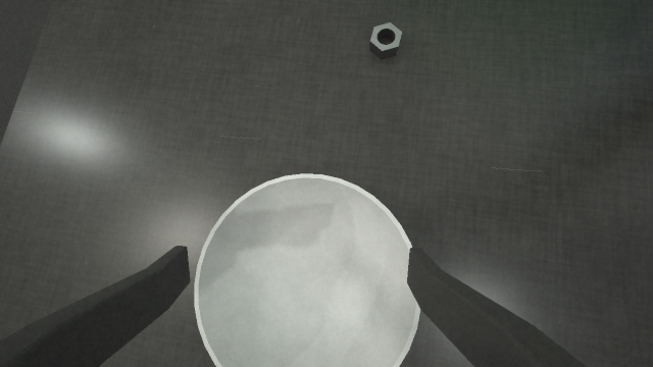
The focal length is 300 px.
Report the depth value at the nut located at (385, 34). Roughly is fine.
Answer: roughly 28 centimeters
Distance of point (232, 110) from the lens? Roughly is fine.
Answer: roughly 29 centimeters
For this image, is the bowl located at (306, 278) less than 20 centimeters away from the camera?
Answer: no
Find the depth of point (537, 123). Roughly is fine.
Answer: roughly 25 centimeters
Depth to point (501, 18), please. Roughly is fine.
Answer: roughly 28 centimeters
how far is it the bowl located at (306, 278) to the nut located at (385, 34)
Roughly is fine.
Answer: roughly 23 centimeters
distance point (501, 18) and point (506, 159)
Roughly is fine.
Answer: roughly 13 centimeters
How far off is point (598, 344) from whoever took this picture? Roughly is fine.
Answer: roughly 22 centimeters
